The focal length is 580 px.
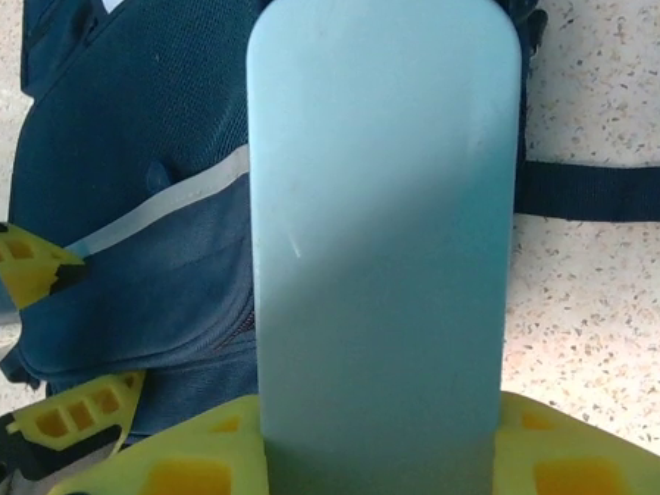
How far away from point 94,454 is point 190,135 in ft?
0.402

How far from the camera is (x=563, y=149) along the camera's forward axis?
24.3 cm

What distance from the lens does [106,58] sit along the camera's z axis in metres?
0.268

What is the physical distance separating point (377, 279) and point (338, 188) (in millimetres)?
13

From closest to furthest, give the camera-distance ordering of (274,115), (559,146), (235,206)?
1. (274,115)
2. (235,206)
3. (559,146)

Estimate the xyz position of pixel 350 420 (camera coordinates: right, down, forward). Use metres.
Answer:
(0.003, 0.023, 0.079)

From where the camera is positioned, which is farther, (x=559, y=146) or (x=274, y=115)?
(x=559, y=146)

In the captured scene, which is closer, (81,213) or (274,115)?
(274,115)

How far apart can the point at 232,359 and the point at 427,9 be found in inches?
6.88

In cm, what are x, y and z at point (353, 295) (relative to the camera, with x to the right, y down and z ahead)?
(0.3, 0.6, 7.4)

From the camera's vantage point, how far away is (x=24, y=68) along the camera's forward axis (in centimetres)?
38.0

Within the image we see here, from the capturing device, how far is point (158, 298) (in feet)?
0.754

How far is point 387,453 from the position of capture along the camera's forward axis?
79 mm

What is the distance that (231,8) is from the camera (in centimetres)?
20.5

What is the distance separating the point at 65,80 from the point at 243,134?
163 mm

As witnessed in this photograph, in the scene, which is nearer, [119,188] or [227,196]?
[227,196]

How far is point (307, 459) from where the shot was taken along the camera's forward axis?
0.265ft

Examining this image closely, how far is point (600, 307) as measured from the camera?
0.756 feet

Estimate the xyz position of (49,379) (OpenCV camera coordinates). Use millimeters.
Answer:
(-134, 63, 289)

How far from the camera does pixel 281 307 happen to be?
0.250ft

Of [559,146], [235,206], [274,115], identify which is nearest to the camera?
[274,115]

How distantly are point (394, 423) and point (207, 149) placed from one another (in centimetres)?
15.3
